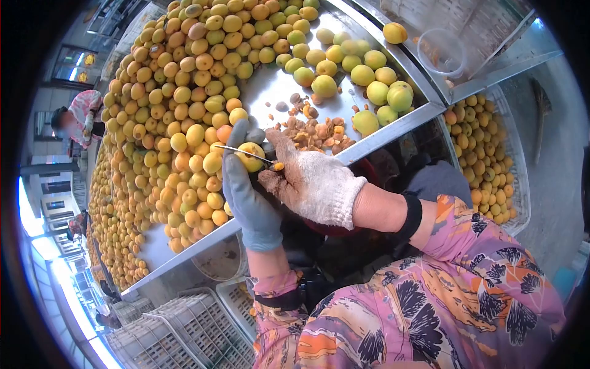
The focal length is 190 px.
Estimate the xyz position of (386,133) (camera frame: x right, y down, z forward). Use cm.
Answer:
(12.4, -9.0, 27.5)

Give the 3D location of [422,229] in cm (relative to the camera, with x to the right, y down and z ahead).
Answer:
(13.8, 4.7, 19.6)

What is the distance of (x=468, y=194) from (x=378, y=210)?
0.611 feet

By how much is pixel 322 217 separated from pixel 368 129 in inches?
7.10

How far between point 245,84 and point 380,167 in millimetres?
524

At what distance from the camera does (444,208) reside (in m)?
0.196

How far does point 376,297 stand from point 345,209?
0.143 meters

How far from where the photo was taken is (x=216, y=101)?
35.1 centimetres

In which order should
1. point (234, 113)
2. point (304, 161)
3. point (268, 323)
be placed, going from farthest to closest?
1. point (234, 113)
2. point (268, 323)
3. point (304, 161)

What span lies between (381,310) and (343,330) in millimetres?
57

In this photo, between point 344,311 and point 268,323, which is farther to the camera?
point 268,323

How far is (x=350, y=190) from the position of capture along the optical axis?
0.209 metres

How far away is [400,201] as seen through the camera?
0.211m

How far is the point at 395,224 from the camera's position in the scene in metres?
0.201

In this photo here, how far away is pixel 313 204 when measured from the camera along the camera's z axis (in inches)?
8.06

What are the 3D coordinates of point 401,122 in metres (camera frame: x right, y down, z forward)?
(0.152, -0.111, 0.268)

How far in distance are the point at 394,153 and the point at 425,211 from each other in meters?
0.517

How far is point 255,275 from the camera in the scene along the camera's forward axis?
0.252 metres

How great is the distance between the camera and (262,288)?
0.804 feet

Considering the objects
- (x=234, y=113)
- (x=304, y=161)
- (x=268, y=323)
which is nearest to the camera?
(x=304, y=161)

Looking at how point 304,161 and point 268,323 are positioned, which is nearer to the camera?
point 304,161

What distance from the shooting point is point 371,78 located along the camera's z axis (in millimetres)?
295
